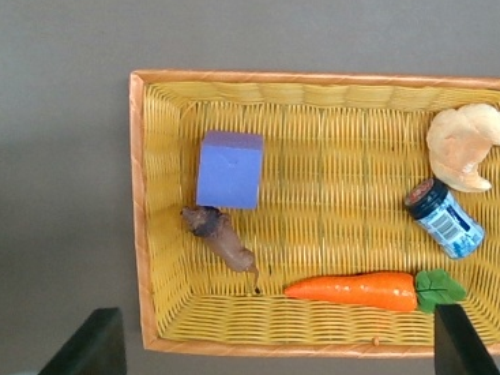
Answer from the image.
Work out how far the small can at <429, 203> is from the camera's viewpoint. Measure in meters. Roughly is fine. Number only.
0.54
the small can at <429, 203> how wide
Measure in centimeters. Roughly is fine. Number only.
4
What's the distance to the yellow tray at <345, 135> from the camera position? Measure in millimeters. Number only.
575
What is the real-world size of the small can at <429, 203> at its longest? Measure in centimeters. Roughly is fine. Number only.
9
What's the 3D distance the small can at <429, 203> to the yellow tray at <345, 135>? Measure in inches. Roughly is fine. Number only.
5
